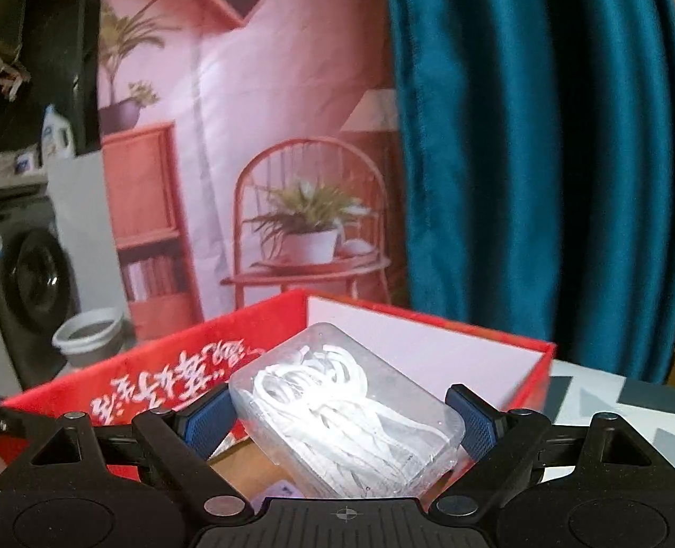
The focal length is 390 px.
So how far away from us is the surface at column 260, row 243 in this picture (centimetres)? 106.4 centimetres
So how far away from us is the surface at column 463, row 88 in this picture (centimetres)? 44.3 centimetres
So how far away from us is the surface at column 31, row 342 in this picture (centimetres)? 138.7 centimetres
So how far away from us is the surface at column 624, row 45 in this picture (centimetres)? 33.6 centimetres
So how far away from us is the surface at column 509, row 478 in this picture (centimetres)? 6.1 centimetres
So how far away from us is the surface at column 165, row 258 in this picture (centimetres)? 101.4 centimetres
